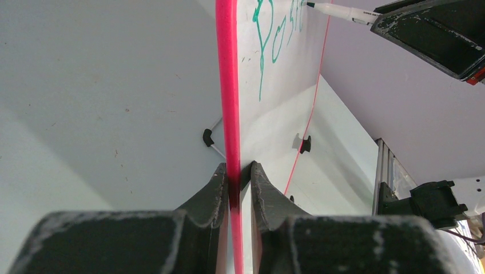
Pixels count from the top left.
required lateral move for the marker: Right.
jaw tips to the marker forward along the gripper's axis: 0.126 m.
